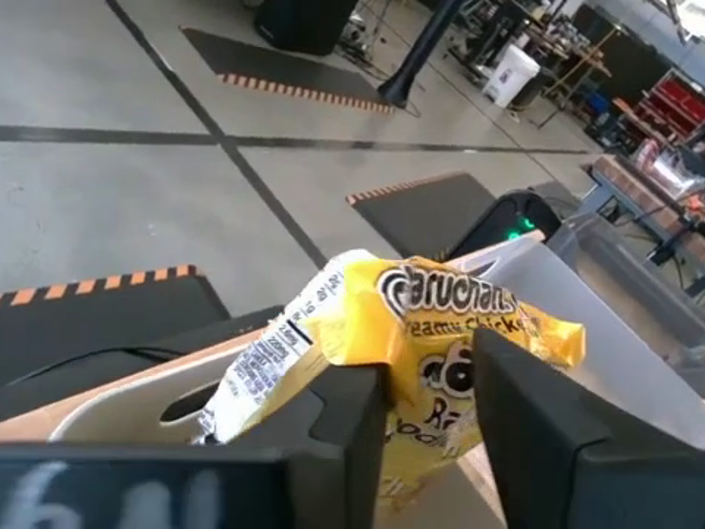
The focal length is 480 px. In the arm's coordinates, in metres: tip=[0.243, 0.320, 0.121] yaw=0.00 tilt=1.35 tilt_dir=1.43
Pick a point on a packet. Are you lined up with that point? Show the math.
Packet: pixel (411, 309)
Where the gripper would land if lowered straight down: (437, 351)
Offset right in the picture ≈ -0.015 m
Offset up in the picture ≈ -0.007 m, after correcting for the viewing angle (in raw pixels, the point is above the landing spot)
Picture right, in the arm's axes = (cos(yaw), sin(yaw)) = (cos(0.00), sin(0.00)) = (1.000, 0.000)
Picture up, in the arm's axes = (-sin(yaw), cos(yaw)) = (0.000, 1.000)
Move = offset right · picture right + offset up · picture up = -0.015 · (1.000, 0.000) + (-0.007) · (0.000, 1.000) = (-0.015, -0.007) m
Goal = tip + move = (0.243, 0.320) + (-0.015, -0.007) = (0.228, 0.313) m
Distance to move = √((-0.015)² + (-0.007)²) = 0.017 m
Lined up (within 0.02 m)? 0.017 < 0.02, so yes
